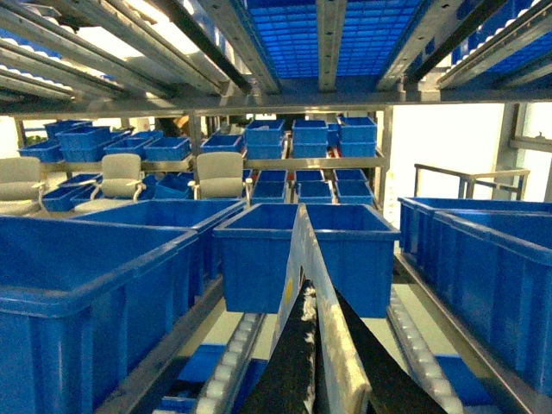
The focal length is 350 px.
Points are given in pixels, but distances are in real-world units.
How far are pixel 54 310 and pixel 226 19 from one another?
0.43 metres

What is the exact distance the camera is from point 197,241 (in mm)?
676

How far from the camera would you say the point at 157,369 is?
1.516 feet

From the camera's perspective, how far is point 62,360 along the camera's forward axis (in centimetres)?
33.4

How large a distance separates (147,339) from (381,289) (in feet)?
1.39

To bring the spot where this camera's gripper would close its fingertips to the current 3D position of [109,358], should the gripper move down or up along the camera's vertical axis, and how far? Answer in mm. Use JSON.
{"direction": "down", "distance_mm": 151}

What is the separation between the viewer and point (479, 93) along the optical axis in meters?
0.91

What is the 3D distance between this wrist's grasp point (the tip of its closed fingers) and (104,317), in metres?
0.37

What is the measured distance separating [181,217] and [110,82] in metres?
0.42

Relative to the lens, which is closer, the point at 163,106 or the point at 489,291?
the point at 489,291

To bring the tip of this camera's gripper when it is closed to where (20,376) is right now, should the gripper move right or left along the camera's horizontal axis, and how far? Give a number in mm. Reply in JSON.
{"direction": "left", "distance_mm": 262}

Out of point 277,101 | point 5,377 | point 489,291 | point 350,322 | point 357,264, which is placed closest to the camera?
point 350,322

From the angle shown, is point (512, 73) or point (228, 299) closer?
point (228, 299)

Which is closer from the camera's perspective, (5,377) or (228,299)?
(5,377)

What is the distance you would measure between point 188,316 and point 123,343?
19.8cm

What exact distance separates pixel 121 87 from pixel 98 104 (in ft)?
0.34

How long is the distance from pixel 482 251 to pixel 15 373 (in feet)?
1.90

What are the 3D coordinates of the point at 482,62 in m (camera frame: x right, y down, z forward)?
(0.397, -0.302, 0.690)

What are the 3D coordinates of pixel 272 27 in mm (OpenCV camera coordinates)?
(-21, -320, 593)

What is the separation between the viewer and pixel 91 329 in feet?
1.20

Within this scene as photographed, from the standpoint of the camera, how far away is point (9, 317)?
316 millimetres

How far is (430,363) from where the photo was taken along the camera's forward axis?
1.698 ft

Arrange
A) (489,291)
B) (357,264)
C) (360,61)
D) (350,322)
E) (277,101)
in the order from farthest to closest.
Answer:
(277,101)
(360,61)
(357,264)
(489,291)
(350,322)

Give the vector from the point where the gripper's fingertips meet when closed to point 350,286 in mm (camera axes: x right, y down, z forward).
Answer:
(119, 120, 565)

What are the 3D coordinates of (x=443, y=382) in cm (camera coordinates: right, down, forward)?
(21.6, 23.1, 46.6)

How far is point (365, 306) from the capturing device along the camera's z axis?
2.212 feet

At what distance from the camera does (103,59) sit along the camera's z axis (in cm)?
69.3
